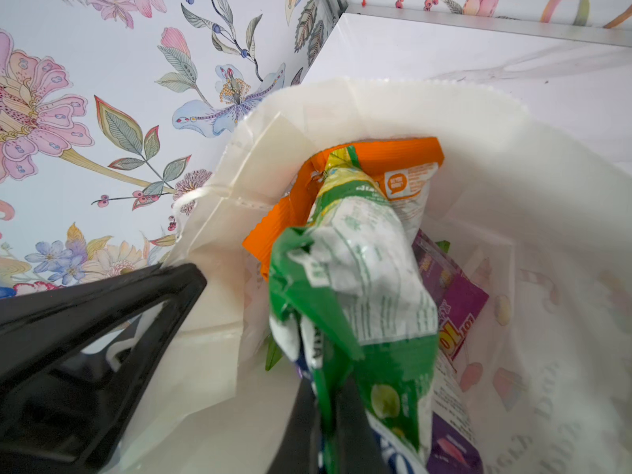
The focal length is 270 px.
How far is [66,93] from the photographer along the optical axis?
0.329 meters

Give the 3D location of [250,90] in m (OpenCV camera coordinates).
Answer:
(-0.120, -0.255, 0.490)

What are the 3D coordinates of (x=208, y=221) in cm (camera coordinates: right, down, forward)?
(-4.6, -0.7, 11.7)

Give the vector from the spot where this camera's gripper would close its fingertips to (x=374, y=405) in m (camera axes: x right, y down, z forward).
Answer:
(0.015, 0.004, -0.008)

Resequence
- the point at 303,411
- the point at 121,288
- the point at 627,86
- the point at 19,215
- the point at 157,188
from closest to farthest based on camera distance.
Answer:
1. the point at 303,411
2. the point at 121,288
3. the point at 627,86
4. the point at 19,215
5. the point at 157,188

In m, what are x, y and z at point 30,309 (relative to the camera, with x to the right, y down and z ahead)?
(-0.089, 0.021, 0.087)

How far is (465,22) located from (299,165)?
0.440 m

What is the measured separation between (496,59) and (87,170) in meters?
0.584

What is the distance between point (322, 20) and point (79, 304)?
614 millimetres

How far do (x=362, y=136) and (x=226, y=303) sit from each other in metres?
0.104

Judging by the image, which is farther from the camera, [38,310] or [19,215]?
[19,215]

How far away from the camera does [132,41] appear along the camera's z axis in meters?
0.346

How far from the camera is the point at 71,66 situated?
1.054ft

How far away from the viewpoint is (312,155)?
0.127 m

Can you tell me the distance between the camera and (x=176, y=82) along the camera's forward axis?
40.3 centimetres

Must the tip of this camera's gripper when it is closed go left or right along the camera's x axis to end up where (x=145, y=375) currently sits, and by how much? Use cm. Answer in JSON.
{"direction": "left", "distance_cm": 7.3}

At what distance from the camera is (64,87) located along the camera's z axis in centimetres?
32.6

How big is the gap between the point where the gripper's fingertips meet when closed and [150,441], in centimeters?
9.3

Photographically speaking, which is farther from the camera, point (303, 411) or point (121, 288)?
point (121, 288)

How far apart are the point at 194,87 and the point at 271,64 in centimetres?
15.2

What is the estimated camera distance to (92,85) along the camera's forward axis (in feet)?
1.122

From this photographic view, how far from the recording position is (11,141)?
319 millimetres

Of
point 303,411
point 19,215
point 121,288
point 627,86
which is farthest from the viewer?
point 19,215

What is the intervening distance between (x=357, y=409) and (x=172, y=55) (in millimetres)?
476

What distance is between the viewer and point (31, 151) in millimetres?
334

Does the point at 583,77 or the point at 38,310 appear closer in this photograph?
the point at 38,310

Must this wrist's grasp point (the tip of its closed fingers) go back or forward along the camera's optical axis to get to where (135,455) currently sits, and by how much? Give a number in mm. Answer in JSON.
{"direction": "forward", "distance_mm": 24}
